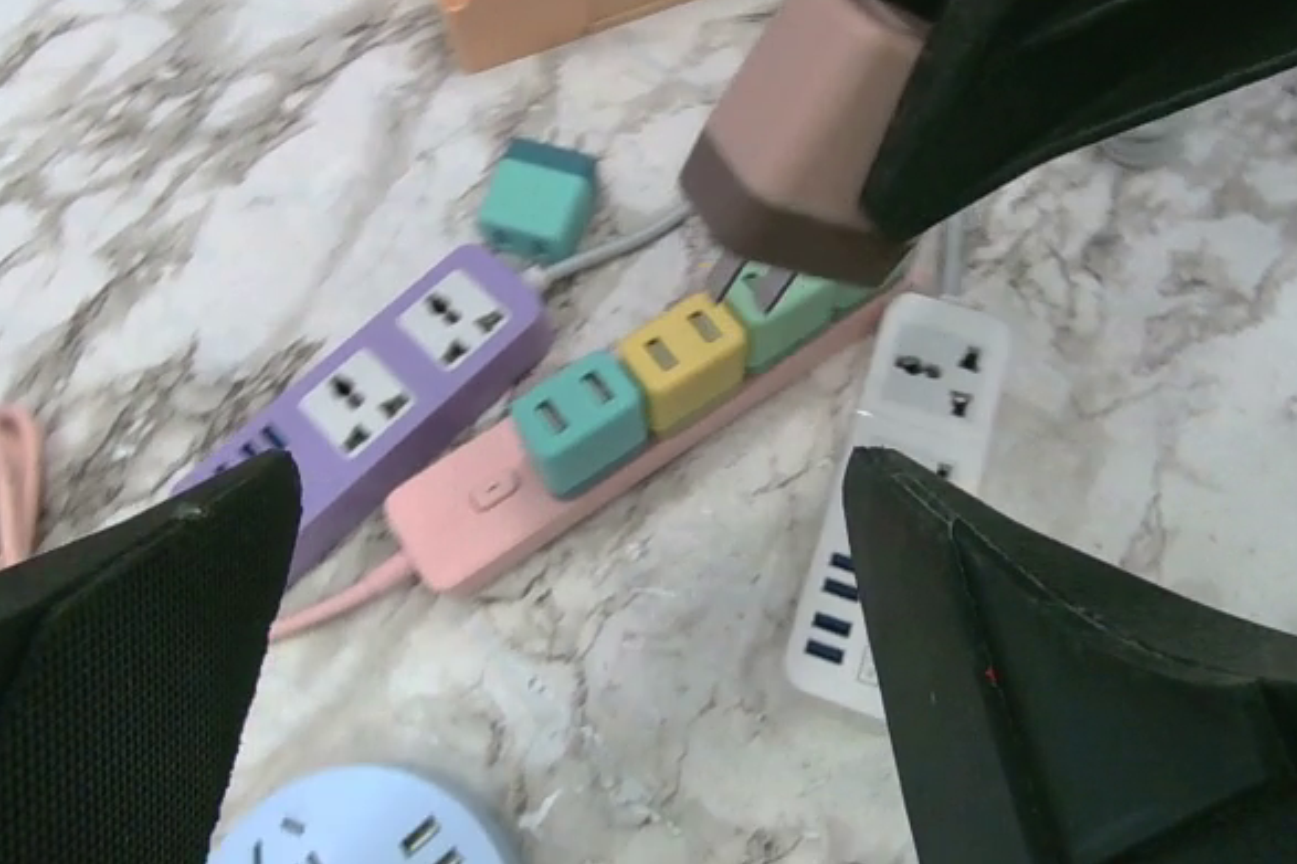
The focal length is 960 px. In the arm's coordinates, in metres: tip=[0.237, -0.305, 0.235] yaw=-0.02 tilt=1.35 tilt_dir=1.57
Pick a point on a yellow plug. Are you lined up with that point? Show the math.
Yellow plug: at (683, 350)
Spot straight below the gripper: (623, 683)
Gap right in the image ≈ 0.024 m
Gap up in the image ≈ 0.096 m
Image right, in the arm's axes = (cos(yaw), sin(yaw)) = (cos(-0.02), sin(-0.02)) = (1.000, -0.020)
Image up, in the arm's axes = (-sin(yaw), cos(yaw)) = (0.020, 1.000)
Move = gap right × image right + gap up × image up = 0.024 × (1.000, -0.020) + 0.096 × (0.020, 1.000) = (0.026, 0.096) m
New position = tip + move = (0.237, -0.305) + (0.026, 0.096) = (0.263, -0.209) m
Length of the move = √(0.026² + 0.096²) = 0.099 m
Lined up (within 0.02 m)? 0.099 ≥ 0.02, so no
